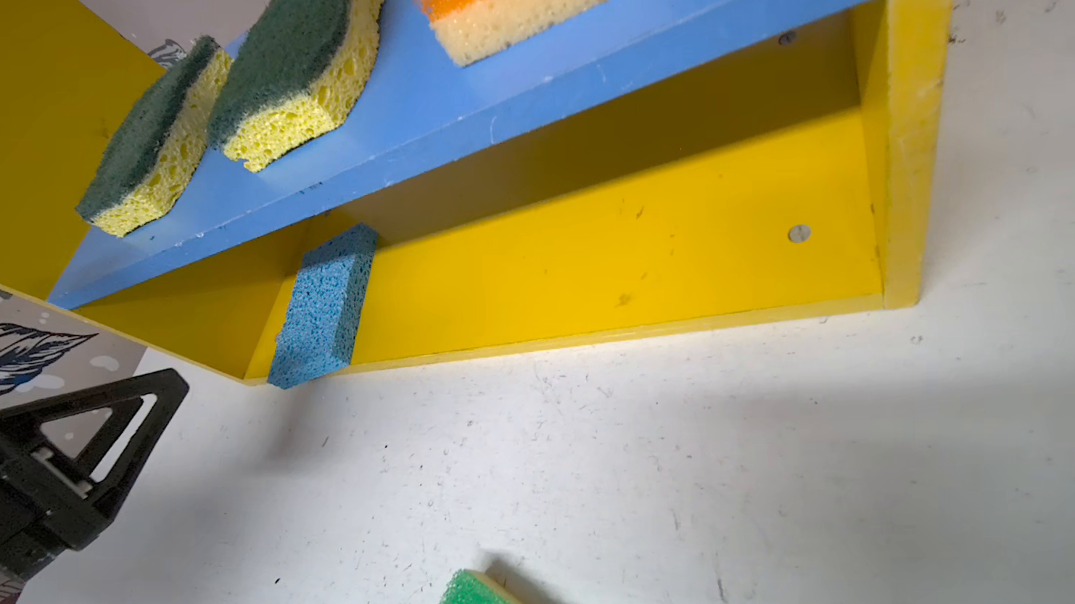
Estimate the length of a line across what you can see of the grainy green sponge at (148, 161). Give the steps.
Actual size: about 12.0 cm
Edge pixels: (105, 230), (220, 47)
Size in pixels = sqrt((220 - 105)^2 + (230 - 47)^2) = 216 px
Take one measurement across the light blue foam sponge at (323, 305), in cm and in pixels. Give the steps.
Actual size: about 12.1 cm
Edge pixels: (306, 381), (339, 235)
Size in pixels = sqrt((339 - 306)^2 + (381 - 235)^2) = 150 px
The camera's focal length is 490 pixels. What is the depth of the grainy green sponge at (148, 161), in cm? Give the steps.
Distance = focal length * actual size / size in pixels = 490 * 12.0 / 216 = 27.2 cm
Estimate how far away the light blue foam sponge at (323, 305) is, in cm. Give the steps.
Distance = focal length * actual size / size in pixels = 490 * 12.1 / 150 = 39.5 cm
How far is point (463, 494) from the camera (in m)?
0.28
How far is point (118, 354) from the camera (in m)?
0.61
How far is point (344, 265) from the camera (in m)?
0.39
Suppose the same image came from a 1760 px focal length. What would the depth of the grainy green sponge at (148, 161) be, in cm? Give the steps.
Distance = focal length * actual size / size in pixels = 1760 * 12.0 / 216 = 97.8 cm
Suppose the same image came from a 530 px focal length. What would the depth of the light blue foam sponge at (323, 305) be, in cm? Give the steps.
Distance = focal length * actual size / size in pixels = 530 * 12.1 / 150 = 42.8 cm
